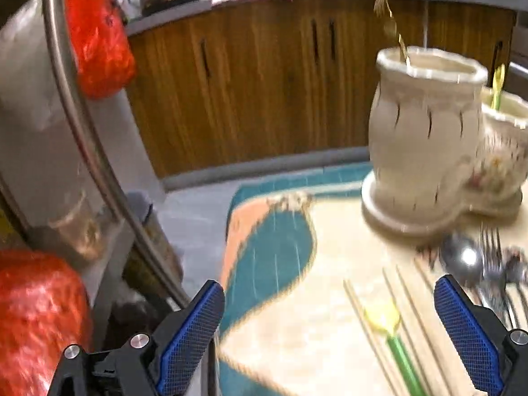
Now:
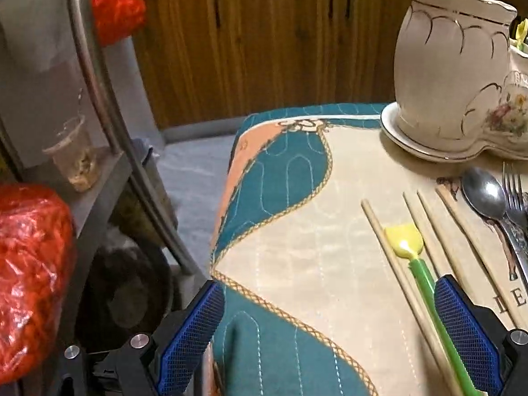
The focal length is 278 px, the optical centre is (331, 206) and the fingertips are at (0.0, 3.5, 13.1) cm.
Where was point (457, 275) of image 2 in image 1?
[431, 344]
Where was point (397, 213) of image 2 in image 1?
[376, 290]
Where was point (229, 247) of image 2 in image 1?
[229, 332]
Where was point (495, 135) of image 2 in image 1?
[473, 197]
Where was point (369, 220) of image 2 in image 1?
[350, 300]
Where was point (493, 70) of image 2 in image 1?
[463, 144]
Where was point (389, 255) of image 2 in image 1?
[368, 332]
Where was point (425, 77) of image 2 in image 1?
[396, 160]
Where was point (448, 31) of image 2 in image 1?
[415, 113]
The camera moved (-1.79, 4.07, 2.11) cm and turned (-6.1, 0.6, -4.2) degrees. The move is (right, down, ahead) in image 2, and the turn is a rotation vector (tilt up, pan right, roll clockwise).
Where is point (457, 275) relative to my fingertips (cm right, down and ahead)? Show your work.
In image 1: (431, 344)
Lens distortion: large, but it has little effect on this depth
Without the rotation = (431, 344) rotated by (6.1, -0.6, 4.2) degrees = (414, 315)
Disparity in x = 414 − 457 = -43 px
Pixels from centre = 414 − 331 = 83 px
Depth = (focal length × move right − pixels from centre × move ahead) ÷ disparity = (278 × (-1.79) − 83 × 2.11) ÷ (-43) = (-497.62 − 175.13) ÷ (-43) = -672.75 ÷ (-43) = 15.6 cm
Right of the camera ≈ 7.8 cm
Down from the camera ≈ 4.3 cm
From the fingertips = (right, down, depth) − fingertips = (7.8, 4.3, 15.6) − (0.0, 3.5, 13.1) = (7.8, 0.8, 2.5) cm
Between the fingers? no
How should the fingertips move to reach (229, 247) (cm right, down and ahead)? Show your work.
In image 1: (229, 332)
Lens distortion: too large to triangulate
Depth by eye ≈ 16.7 cm
Right of the camera ≈ -6.5 cm
Down from the camera ≈ 2.6 cm
From the fingertips = (right, down, depth) − fingertips = (-6.5, 2.6, 16.7) − (0.0, 3.5, 13.1) = (-6.5, -0.9, 3.6) cm
Between the fingers? no
